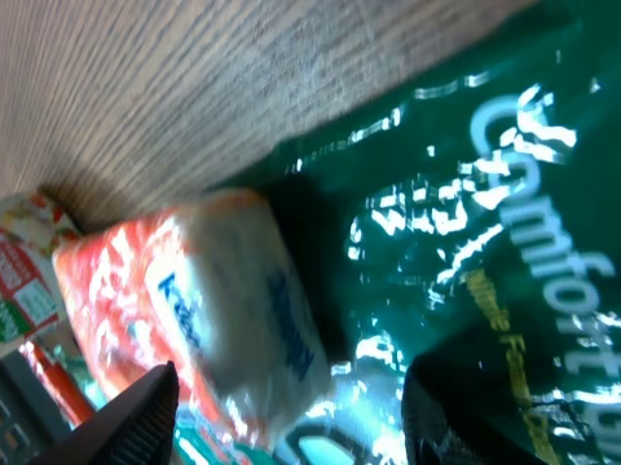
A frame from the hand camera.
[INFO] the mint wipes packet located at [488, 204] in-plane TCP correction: 3.5 centimeters right, 4.5 centimeters up
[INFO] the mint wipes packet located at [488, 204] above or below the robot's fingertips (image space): above
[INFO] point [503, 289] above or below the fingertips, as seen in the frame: above
